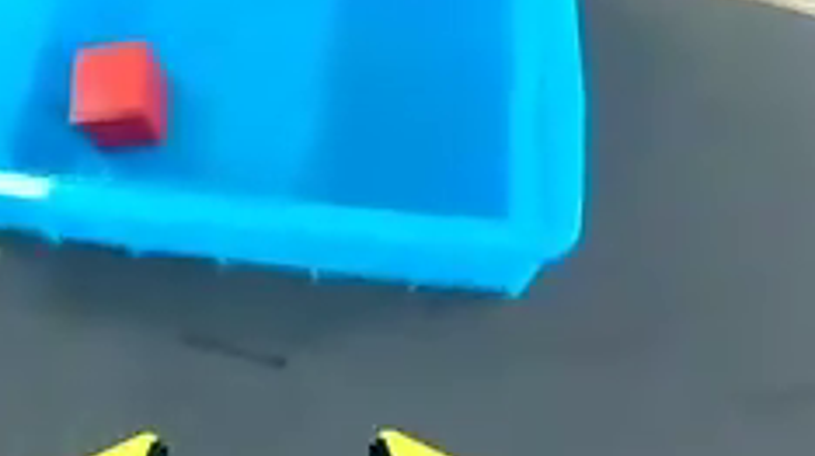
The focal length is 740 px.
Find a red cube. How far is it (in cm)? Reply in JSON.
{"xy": [120, 113], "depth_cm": 26.3}
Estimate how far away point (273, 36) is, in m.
0.301
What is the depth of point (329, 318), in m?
0.256
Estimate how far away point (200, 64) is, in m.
0.300
